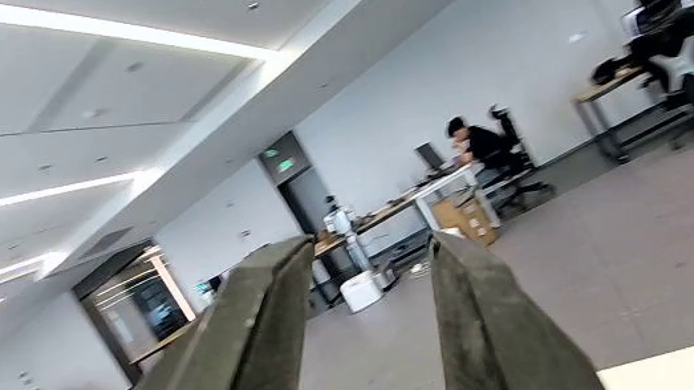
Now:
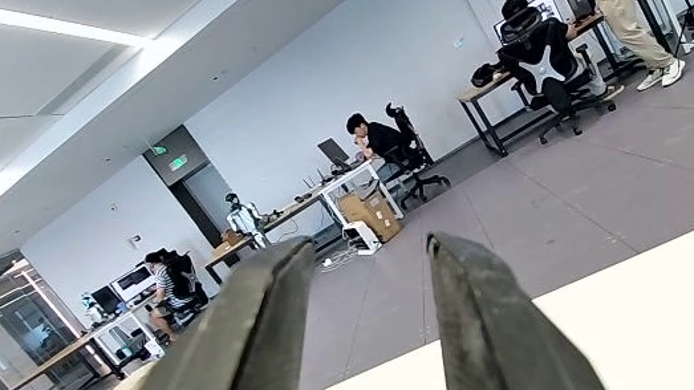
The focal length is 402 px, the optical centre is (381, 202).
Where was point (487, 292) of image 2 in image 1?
on the gripper
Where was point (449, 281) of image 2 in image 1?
on the gripper
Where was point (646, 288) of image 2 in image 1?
out of view
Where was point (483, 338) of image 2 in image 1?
on the gripper
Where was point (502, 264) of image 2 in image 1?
on the gripper
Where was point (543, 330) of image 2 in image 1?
on the gripper
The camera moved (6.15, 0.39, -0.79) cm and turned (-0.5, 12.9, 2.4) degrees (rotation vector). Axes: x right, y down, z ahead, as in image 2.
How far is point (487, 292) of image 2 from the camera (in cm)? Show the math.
Match in image 1: it moves with the camera, so can't triangulate
Estimated depth: about 6.7 cm
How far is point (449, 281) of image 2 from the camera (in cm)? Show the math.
Match in image 1: it moves with the camera, so can't triangulate
Estimated depth: about 7.7 cm
